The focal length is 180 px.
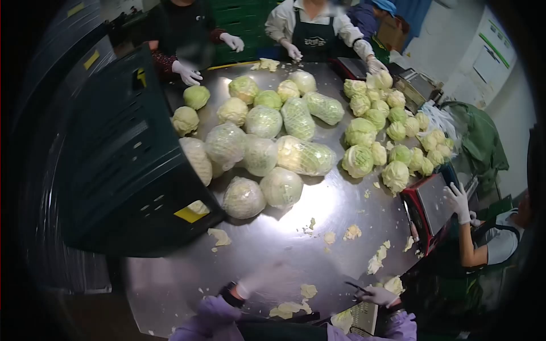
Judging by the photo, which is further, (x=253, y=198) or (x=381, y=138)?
(x=381, y=138)

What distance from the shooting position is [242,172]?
2.097ft

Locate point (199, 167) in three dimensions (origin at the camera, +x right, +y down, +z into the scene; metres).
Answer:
(-0.191, -0.002, 0.413)

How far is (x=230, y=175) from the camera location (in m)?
0.613

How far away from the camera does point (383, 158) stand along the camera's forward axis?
2.022 feet

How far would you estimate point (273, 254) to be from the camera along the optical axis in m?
0.491

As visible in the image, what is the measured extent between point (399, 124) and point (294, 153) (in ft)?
1.968

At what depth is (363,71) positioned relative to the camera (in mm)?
843

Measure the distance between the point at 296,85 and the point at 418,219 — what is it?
0.785m

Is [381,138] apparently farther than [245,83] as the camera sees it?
Yes

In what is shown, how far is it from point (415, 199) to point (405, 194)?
60 mm

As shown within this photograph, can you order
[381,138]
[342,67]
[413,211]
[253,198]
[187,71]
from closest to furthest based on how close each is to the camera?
[253,198]
[413,211]
[187,71]
[381,138]
[342,67]

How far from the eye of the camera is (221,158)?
17.57 inches

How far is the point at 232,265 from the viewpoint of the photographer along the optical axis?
465 millimetres

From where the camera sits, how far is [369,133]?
60.3cm

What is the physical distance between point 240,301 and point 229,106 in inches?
24.55

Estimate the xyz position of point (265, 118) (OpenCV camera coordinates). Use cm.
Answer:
(-3.2, -16.7, 56.8)

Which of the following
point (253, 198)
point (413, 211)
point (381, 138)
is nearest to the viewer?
point (253, 198)

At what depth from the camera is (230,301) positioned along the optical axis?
1.032ft

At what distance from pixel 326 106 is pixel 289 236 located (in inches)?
20.34

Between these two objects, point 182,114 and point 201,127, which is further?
point 201,127

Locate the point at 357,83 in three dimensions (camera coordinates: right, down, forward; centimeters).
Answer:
(41.9, -42.9, 74.0)

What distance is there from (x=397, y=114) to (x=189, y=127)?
1.029 m
